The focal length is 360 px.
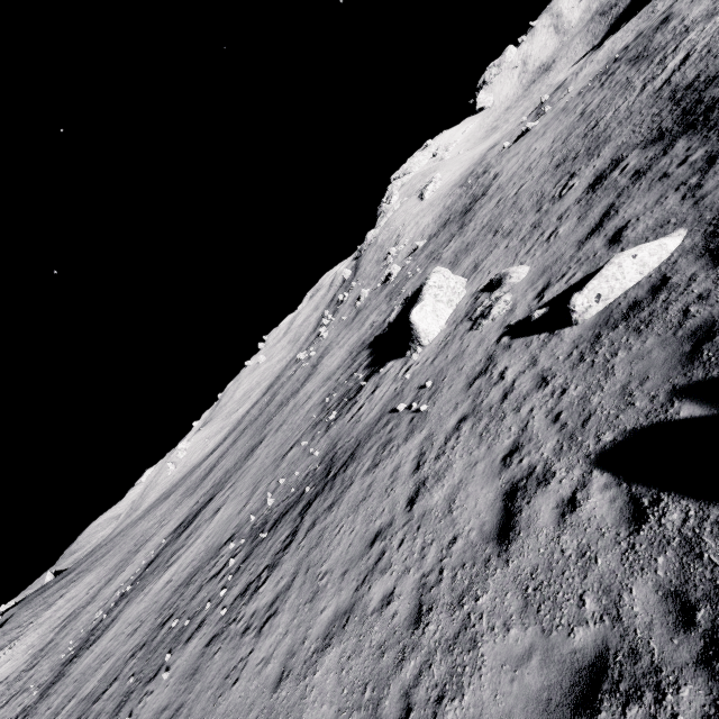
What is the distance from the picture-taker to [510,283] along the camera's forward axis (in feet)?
50.4

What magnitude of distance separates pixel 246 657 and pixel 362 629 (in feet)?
15.4

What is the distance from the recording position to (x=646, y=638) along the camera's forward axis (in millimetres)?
4012

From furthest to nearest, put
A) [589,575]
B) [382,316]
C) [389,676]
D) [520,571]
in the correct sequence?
[382,316], [389,676], [520,571], [589,575]

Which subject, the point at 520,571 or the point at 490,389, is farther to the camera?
the point at 490,389

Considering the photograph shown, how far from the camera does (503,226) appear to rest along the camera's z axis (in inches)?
1013

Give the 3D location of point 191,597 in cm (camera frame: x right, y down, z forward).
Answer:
(-780, 1104, 1670)

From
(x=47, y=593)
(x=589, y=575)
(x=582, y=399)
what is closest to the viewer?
(x=589, y=575)

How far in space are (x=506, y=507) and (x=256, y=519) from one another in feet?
48.3

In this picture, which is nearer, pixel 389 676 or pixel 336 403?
pixel 389 676

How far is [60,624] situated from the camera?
1551 inches

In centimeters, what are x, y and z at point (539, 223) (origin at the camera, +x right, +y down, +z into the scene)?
(980, -742, 1955)

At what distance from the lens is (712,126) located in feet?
39.3

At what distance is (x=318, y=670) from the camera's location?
24.4ft

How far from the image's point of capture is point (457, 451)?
9453 mm

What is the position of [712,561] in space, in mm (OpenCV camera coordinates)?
(3977, 2270, 4047)

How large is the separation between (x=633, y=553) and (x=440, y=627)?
10.7 feet

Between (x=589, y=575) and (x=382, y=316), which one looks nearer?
(x=589, y=575)

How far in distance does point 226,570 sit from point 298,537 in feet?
18.5

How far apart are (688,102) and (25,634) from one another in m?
77.9

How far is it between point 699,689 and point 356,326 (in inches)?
1730

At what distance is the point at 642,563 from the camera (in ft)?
15.0

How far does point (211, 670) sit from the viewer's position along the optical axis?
1060cm
